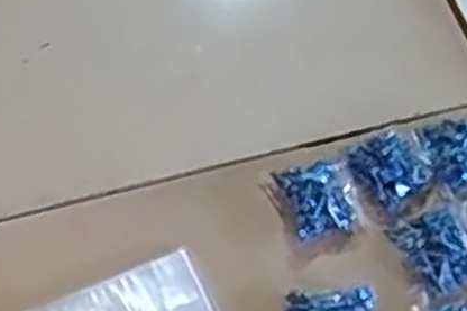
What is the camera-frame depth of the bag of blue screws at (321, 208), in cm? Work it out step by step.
Edge pixels: (278, 211), (356, 192)
Physical span parallel to the image plane ≈ 6.4 cm
Span in the image = √((356 - 278)² + (211 - 192)²) = 80 px
Focal length ≈ 880 px
Distance = focal length · physical span / span in the image = 880 · 6.4 / 80 = 70.4 cm
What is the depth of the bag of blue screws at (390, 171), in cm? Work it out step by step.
Edge pixels: (369, 136), (415, 208)
Physical span parallel to the image plane ≈ 7.0 cm
Span in the image = √((415 - 369)² + (208 - 136)²) = 85 px
Distance = focal length · physical span / span in the image = 880 · 7.0 / 85 = 72.5 cm
